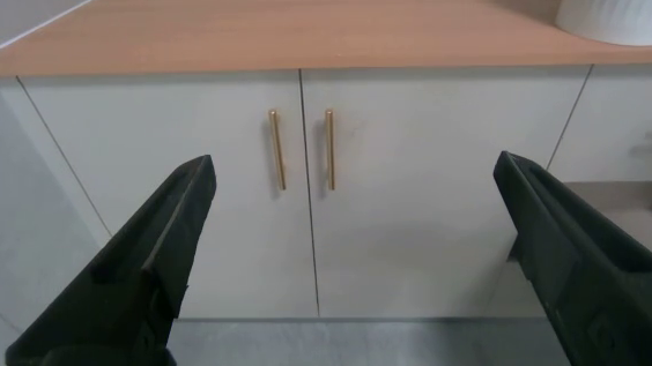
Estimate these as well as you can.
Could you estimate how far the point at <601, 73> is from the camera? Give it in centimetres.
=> Looks like 52.4cm.
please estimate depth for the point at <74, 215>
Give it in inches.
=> Roughly 28.0in from the viewpoint.
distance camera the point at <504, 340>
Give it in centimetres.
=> Somewhere near 100.8cm.
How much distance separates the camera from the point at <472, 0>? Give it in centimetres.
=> Close to 71.8cm.
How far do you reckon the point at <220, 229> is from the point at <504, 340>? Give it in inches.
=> roughly 32.1in
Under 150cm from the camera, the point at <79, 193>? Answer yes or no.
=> yes
